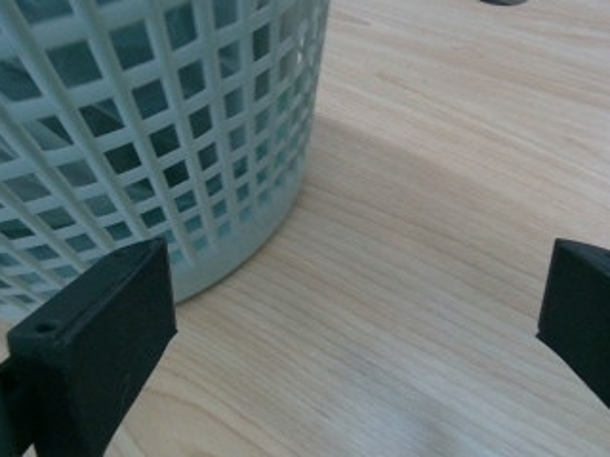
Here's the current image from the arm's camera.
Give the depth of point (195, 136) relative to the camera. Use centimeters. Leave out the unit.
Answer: 12
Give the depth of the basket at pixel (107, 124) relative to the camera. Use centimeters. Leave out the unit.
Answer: 10
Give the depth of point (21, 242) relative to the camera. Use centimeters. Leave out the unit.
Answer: 13
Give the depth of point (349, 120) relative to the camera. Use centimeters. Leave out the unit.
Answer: 24
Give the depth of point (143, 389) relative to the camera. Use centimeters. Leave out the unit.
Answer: 15
